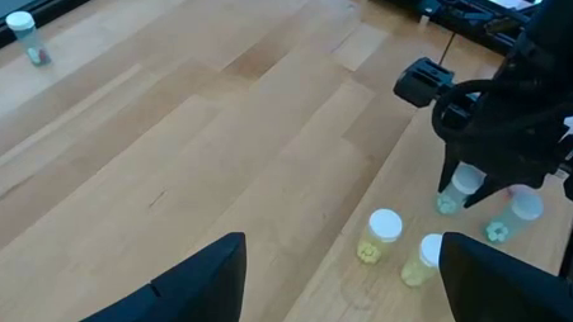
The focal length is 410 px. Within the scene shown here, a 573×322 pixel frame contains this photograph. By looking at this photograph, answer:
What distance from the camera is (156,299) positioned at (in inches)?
2.67

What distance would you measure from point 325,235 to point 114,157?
25.2 cm

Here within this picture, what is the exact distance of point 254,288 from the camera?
393mm

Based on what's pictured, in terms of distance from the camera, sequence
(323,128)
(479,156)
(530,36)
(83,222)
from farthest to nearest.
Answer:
(323,128) → (83,222) → (479,156) → (530,36)

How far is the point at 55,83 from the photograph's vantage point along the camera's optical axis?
0.529 m

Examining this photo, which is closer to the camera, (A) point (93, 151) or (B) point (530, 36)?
(B) point (530, 36)

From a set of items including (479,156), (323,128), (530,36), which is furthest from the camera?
(323,128)

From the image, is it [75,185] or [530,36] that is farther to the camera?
[75,185]

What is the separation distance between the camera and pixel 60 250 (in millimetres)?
402

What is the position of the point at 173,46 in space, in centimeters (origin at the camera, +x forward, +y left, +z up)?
(58.8, 15.7, 15.9)

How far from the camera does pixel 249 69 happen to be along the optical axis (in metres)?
0.573

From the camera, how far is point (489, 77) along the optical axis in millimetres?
607

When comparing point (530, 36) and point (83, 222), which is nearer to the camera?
point (530, 36)

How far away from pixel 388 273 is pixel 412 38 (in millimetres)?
418

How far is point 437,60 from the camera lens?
61.9 cm

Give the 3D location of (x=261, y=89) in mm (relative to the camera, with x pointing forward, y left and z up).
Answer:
(552, 33, 94)

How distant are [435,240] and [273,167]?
0.215 meters

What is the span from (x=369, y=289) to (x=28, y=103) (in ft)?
1.475

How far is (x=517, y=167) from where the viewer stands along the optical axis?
290 millimetres

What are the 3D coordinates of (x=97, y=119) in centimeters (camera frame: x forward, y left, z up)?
(50.1, 22.5, 4.9)

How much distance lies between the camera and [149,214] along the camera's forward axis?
1.417 feet

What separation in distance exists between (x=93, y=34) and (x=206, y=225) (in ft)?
1.123

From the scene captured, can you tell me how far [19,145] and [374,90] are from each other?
1.439 ft
